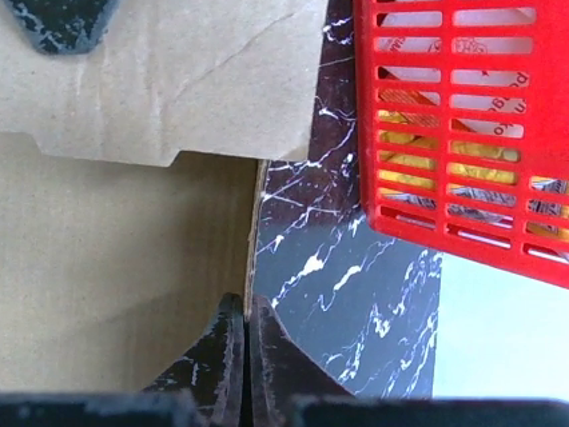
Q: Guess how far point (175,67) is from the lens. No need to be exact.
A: It's 11 centimetres away.
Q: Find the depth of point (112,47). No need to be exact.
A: 10 centimetres from the camera.
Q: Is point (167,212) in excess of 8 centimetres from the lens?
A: yep
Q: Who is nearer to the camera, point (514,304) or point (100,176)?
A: Point (100,176) is closer.
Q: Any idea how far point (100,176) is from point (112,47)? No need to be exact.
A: Just about 10 centimetres.
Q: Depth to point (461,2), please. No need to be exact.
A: It's roughly 30 centimetres from the lens.
